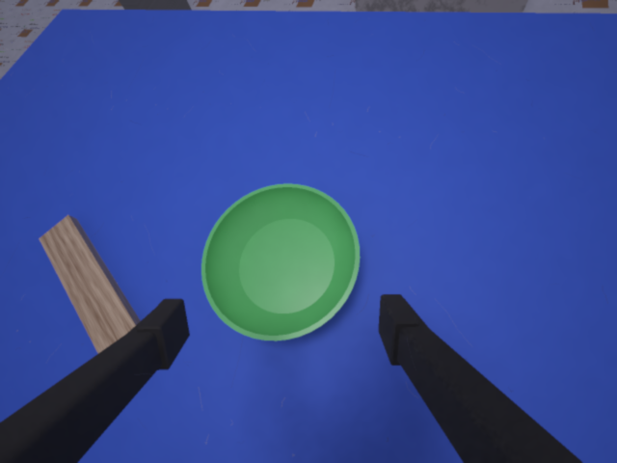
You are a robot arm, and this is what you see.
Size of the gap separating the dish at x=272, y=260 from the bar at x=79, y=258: 65 millimeters
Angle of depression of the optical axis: 66°
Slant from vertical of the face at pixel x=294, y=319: 44°
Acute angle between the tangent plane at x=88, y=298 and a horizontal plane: 0°
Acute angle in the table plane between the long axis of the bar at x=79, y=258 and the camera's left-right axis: 46°
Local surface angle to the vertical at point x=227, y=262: 42°
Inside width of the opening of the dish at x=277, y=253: 113 millimeters
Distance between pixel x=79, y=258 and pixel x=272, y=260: 184 millimeters
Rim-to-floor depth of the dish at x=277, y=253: 25 millimeters
